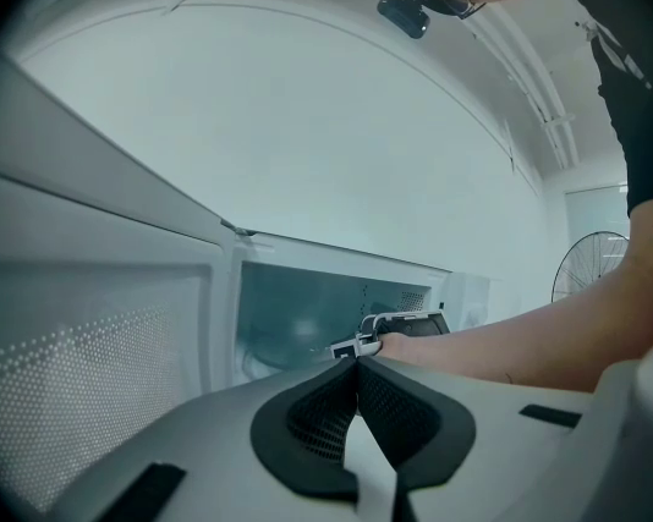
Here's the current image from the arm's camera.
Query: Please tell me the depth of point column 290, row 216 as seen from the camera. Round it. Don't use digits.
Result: Nineteen inches
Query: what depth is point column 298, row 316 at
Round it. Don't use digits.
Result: Eighteen inches
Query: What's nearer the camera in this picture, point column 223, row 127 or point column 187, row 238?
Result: Point column 187, row 238
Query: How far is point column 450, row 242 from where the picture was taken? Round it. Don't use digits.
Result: Twenty-six inches
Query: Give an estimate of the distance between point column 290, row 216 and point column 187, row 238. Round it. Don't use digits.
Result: Sixteen inches
